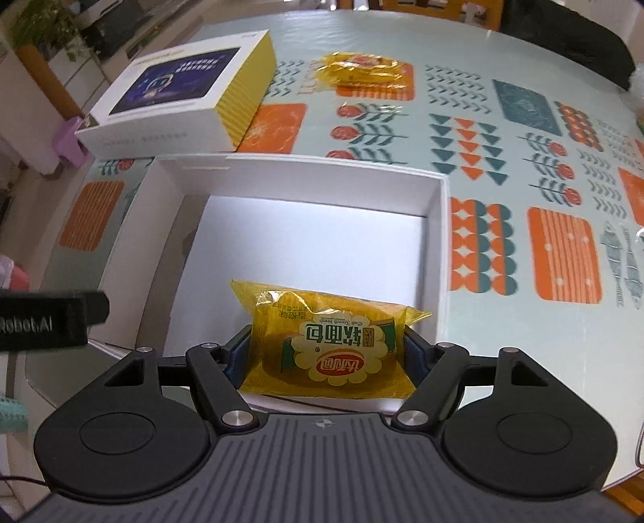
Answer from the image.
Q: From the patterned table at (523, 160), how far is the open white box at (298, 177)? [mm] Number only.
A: 266
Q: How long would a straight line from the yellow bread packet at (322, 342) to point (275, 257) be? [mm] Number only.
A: 143
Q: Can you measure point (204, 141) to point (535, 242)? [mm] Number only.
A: 365
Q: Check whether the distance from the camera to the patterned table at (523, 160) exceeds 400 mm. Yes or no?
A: No
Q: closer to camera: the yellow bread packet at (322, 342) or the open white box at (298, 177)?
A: yellow bread packet
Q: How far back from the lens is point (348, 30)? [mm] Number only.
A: 416
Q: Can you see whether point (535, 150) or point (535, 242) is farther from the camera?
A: point (535, 150)
